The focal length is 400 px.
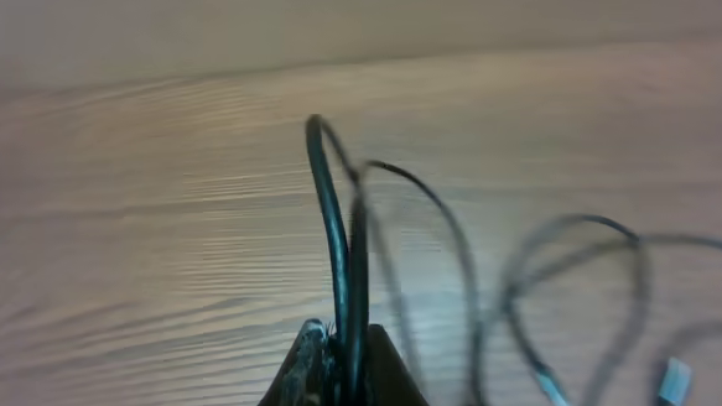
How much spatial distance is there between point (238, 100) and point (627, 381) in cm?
42.7

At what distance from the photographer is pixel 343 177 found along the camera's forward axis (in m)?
0.379

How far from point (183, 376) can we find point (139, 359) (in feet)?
0.143

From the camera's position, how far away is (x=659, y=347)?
292mm

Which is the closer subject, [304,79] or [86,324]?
[86,324]

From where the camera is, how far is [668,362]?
0.945 feet

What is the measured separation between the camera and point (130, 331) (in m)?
0.341

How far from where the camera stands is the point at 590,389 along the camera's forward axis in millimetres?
287

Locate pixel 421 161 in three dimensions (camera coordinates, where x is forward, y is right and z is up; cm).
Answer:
(37.7, 5.7, 3.9)

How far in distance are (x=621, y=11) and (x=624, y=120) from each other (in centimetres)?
11.0

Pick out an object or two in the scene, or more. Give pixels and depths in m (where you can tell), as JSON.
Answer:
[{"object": "small plug", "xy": [674, 380], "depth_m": 0.283}, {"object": "cables", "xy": [336, 223]}]

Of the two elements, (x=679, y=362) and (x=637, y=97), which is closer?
(x=679, y=362)

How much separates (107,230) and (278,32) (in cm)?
25.7

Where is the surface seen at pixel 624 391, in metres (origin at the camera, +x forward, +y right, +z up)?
(0.284, 0.186, -0.133)

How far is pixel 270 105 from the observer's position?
1.394 ft

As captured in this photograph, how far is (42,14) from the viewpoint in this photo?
38.1 cm

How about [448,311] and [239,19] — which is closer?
[448,311]

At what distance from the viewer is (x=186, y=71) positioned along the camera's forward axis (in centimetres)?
44.9
